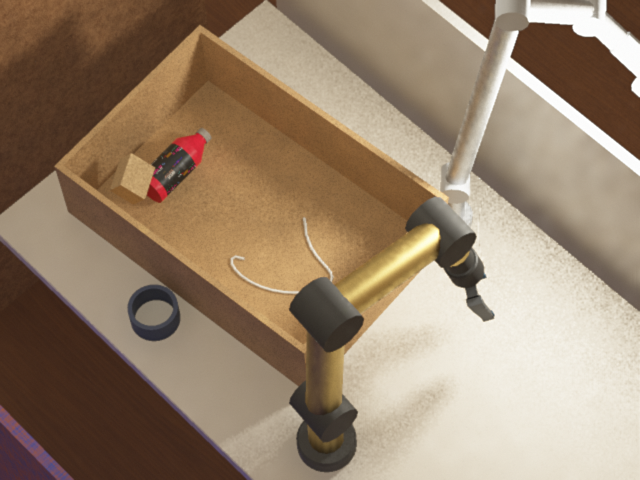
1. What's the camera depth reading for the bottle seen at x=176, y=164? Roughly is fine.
Approximately 384 centimeters.
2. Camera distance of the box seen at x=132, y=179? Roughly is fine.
About 376 centimeters from the camera.
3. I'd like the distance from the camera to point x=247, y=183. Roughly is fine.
Looks like 388 centimeters.
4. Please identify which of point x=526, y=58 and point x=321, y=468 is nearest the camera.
Going with point x=321, y=468.
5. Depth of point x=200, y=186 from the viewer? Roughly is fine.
Point x=200, y=186 sits about 388 centimeters away.
